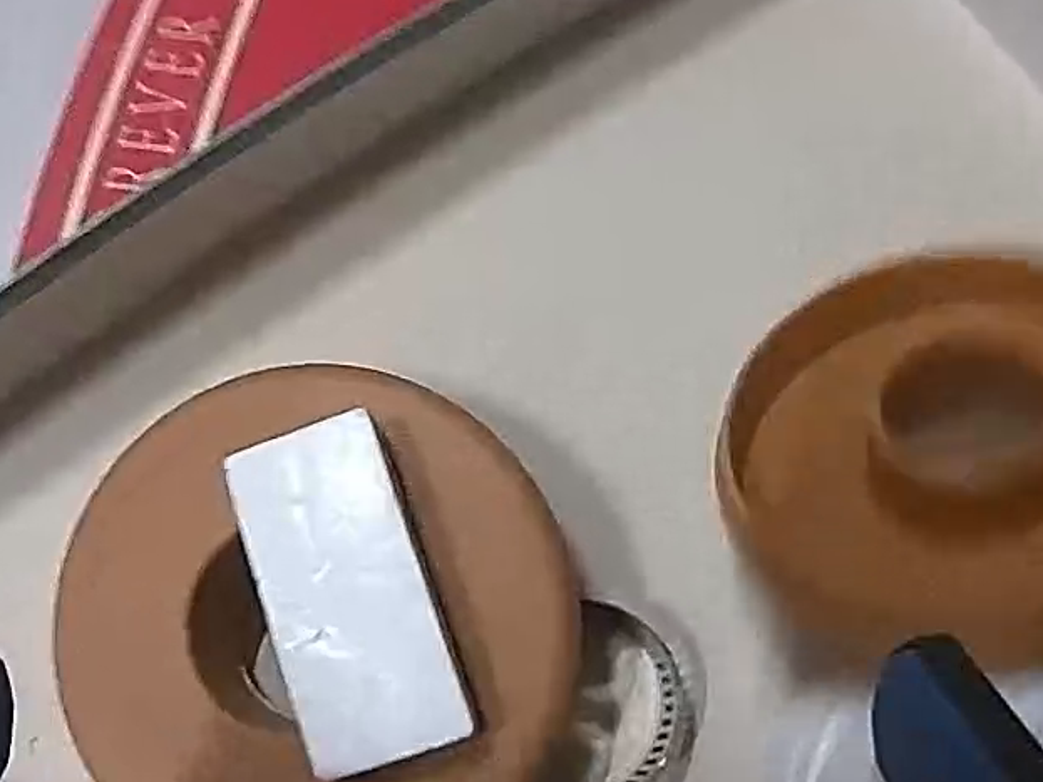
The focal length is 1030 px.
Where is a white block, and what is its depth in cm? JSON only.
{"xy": [350, 593], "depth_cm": 13.8}
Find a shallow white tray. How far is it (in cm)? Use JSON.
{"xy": [635, 149], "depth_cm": 20.1}
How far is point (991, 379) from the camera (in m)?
0.157
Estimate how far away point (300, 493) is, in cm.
14.4
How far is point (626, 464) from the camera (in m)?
0.181
